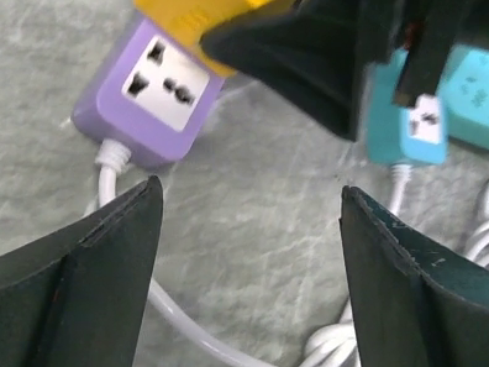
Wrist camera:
If each half of the frame held a separate inventory, which half's inventory, right or left, would contain the purple strip at pixel column 154, row 84?
=> left
Nudging the purple strip at pixel column 154, row 84 so it sits nearer the image's vertical centre line means moving it which way, right or left?
=> right
